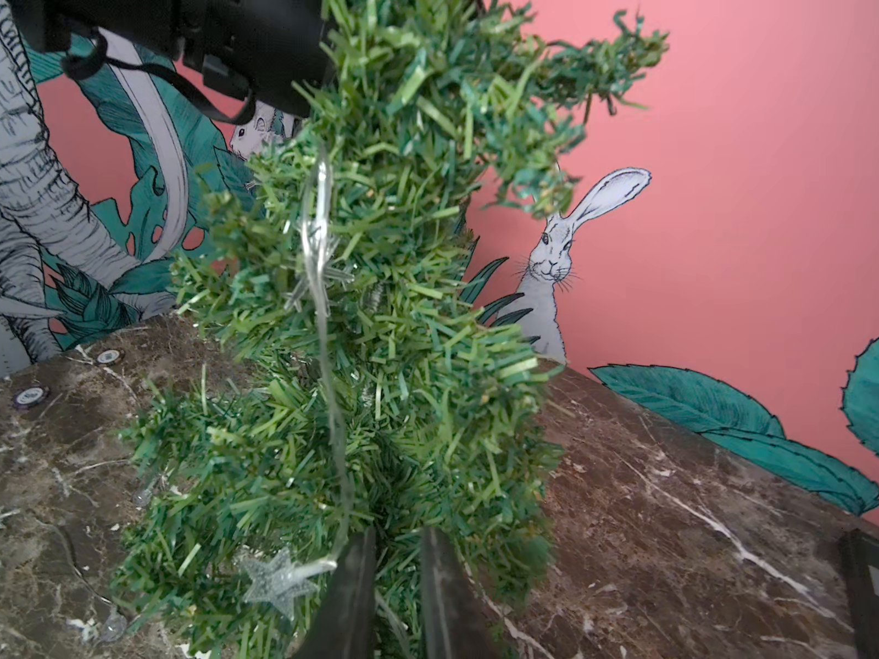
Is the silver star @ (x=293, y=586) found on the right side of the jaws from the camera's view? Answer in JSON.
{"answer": false}
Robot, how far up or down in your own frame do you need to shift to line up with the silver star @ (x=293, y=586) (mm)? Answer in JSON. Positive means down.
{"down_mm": 53}
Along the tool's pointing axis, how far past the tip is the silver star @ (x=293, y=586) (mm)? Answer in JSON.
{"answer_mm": 23}
